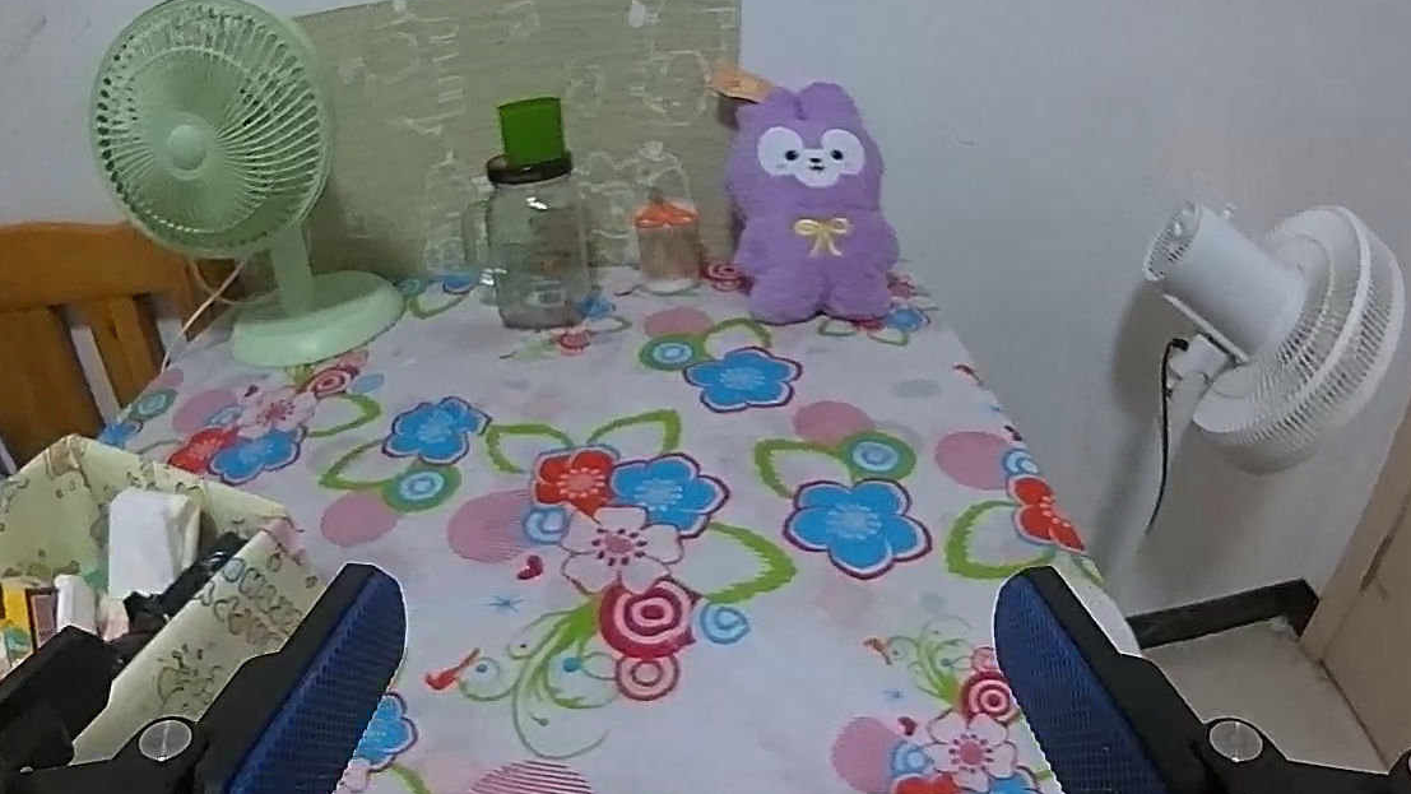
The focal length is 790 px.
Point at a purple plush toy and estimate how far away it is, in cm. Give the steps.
Position in the image: (813, 213)
Edge pixels: (735, 214), (881, 198)
Size in the image = √((881 − 735)² + (214 − 198)²) = 147 px
Physical size ≈ 12.5 cm
Depth = focal length × physical size ÷ size in the image = 790 × 12.5 ÷ 147 = 67.2 cm
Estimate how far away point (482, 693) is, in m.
0.32
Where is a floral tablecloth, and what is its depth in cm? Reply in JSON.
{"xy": [705, 404], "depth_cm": 53.8}
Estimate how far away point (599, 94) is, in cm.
70.2
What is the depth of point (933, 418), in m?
0.51
